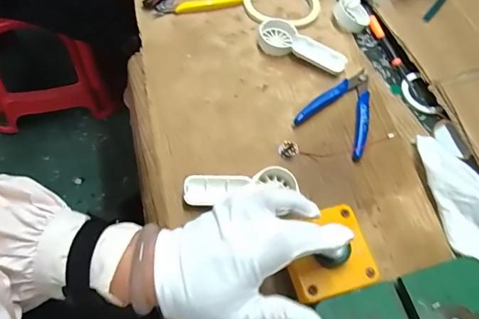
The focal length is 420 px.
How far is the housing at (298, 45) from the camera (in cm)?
51.3
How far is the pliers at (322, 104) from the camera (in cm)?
47.6
